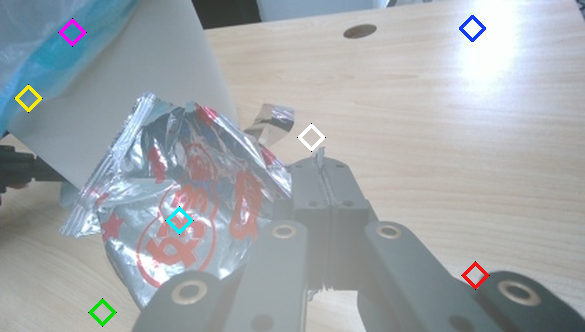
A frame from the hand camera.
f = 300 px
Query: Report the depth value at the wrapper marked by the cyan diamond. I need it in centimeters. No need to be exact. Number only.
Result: 11
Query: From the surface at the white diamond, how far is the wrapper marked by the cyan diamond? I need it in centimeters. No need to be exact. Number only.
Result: 20
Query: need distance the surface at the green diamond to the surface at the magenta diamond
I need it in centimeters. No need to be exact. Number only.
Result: 19
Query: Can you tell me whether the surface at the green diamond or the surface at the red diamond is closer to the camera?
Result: surface at the red diamond
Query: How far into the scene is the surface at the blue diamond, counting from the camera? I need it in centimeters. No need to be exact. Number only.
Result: 37
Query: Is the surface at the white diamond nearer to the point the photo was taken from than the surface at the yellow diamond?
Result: no
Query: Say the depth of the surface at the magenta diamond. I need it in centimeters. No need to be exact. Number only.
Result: 19
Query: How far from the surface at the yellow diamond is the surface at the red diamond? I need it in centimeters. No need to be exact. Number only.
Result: 30
